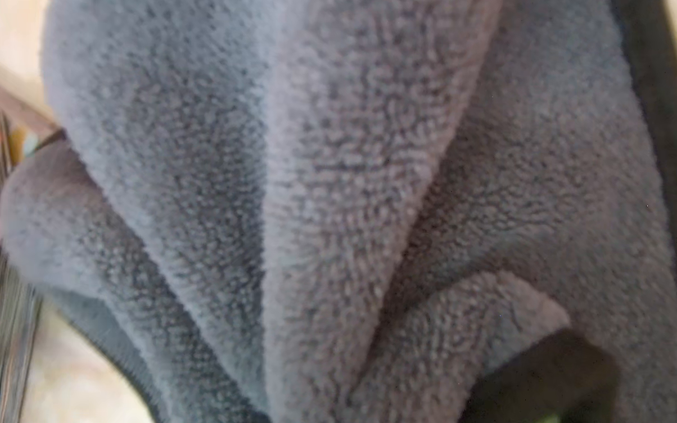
point (114, 143) distance from viewpoint - 7.1 centimetres
camera-to-point (663, 145) distance - 7.5 centimetres
spatial distance point (663, 145) to point (54, 15) - 12.2 centimetres
distance from point (152, 25) to point (114, 143) - 2.1 centimetres
point (364, 405) depth estimate - 6.2 centimetres
measured distance point (5, 284) to point (84, 15) - 15.9 centimetres
